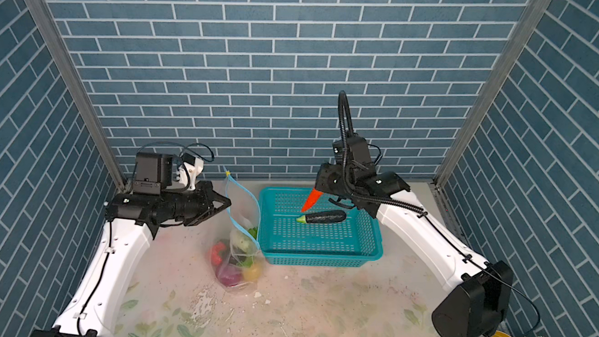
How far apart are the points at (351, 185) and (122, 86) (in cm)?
74.8
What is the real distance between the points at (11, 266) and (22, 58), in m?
0.478
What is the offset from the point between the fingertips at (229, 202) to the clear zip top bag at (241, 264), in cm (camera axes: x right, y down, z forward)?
2.1, 15.2, 7.4
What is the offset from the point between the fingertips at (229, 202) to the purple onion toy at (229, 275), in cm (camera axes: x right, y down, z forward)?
-1.8, 19.5, 15.4
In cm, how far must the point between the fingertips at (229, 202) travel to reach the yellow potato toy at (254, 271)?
24.0
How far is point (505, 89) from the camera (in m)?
0.950
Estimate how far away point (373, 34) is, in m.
0.871
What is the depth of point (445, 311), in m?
0.508
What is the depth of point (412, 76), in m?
0.960
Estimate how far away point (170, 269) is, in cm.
99.6
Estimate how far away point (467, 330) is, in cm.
48.7
